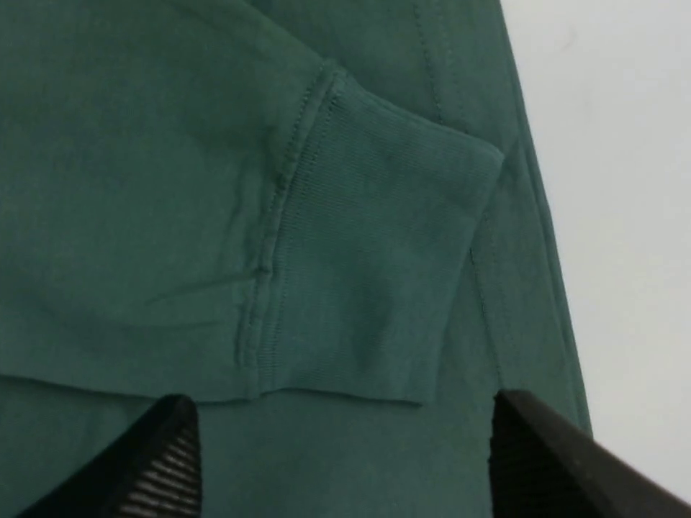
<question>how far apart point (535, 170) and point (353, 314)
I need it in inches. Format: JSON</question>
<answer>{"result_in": 2.8}</answer>
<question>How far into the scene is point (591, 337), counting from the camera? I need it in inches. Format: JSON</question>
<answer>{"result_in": 8.5}</answer>
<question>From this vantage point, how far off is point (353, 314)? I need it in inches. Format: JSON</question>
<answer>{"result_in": 8.1}</answer>
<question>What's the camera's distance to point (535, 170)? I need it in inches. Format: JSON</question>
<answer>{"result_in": 7.9}</answer>
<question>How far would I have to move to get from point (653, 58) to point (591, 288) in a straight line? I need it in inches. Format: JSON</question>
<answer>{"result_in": 2.8}</answer>
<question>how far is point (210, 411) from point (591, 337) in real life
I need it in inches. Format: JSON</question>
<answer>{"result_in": 5.0}</answer>
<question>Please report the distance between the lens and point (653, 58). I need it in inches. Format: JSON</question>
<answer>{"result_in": 7.7}</answer>
